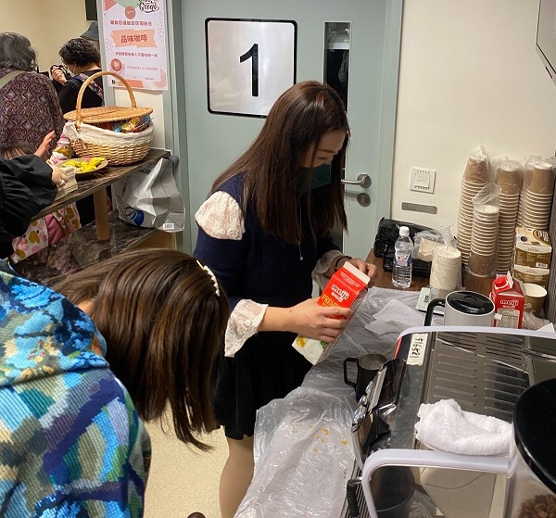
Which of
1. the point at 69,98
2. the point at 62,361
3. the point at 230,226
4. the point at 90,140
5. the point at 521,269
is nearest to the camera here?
the point at 62,361

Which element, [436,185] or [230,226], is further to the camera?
[436,185]

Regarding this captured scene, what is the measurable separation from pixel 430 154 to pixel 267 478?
146cm

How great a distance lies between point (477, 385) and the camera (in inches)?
37.2

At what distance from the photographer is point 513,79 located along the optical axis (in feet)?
6.75

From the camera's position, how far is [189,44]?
2.70 meters

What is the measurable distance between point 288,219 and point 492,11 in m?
1.11

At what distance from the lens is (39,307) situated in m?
0.74

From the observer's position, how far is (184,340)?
2.85 feet

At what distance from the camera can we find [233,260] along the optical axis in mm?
1485

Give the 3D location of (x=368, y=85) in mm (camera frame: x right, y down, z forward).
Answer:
(347, -666, 2408)

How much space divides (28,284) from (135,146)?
1996 millimetres

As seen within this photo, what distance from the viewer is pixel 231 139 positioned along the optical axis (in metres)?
2.79

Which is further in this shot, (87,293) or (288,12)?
(288,12)

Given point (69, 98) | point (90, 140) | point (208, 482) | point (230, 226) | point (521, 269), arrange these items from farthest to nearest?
point (69, 98) → point (90, 140) → point (208, 482) → point (521, 269) → point (230, 226)

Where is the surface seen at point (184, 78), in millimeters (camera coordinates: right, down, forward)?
(-410, -796, 2762)

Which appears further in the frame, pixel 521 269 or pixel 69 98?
pixel 69 98

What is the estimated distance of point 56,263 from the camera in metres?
2.70

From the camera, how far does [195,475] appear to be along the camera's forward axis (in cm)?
230

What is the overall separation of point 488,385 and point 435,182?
144 cm

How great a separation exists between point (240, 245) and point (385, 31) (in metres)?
1.18

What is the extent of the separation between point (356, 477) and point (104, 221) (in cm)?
215

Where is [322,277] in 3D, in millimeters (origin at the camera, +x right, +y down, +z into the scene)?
(122, 50, 1705)
